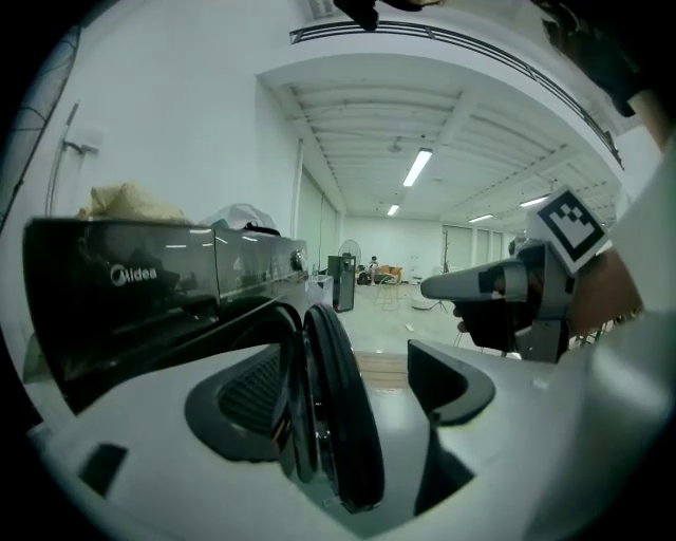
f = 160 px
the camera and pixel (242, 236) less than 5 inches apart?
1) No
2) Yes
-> 1) No
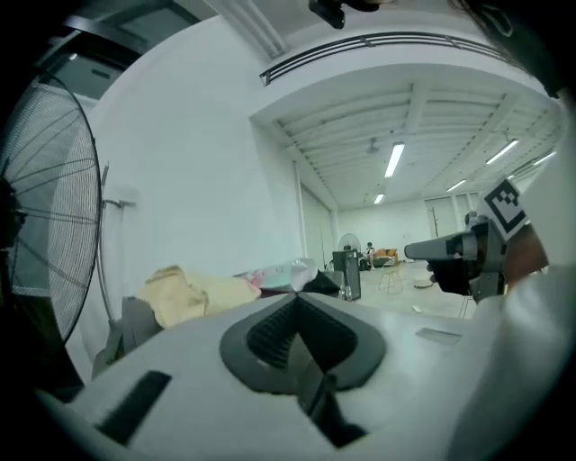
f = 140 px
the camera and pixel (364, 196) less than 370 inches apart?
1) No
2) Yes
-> 2) Yes
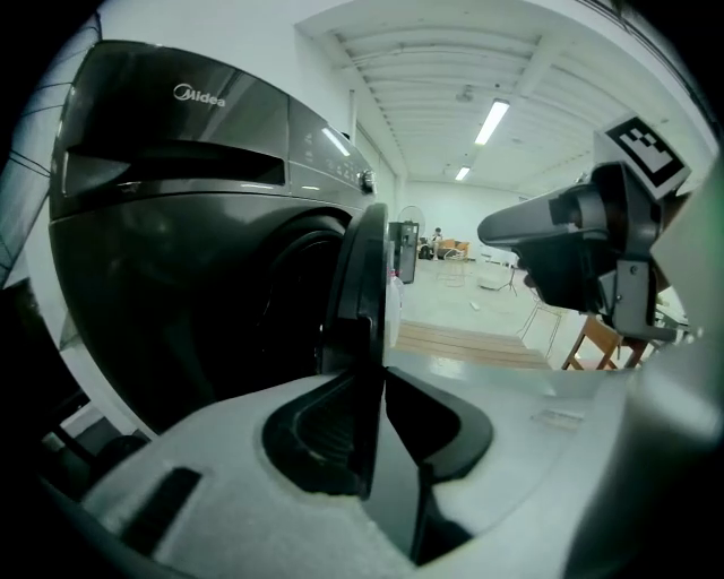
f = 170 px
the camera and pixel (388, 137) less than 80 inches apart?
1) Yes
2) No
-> 2) No
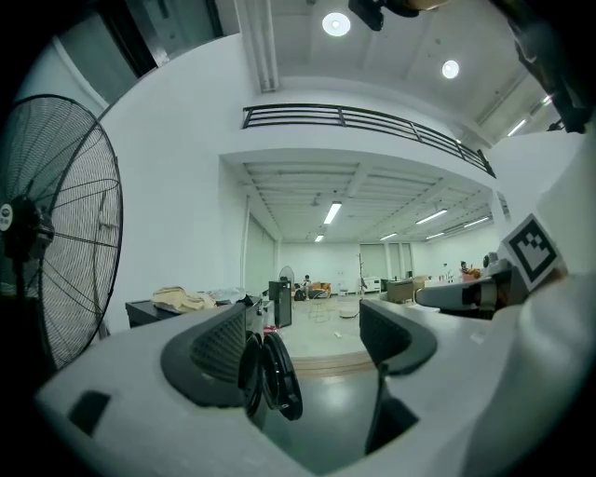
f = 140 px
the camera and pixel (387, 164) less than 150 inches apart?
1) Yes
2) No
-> 1) Yes
